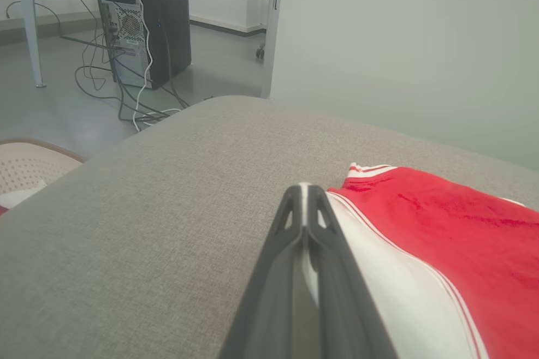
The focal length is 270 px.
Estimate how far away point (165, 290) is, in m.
0.170
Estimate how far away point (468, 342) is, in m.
0.154
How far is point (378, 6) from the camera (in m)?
0.594
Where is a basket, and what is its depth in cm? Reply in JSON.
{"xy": [10, 170], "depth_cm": 59.3}
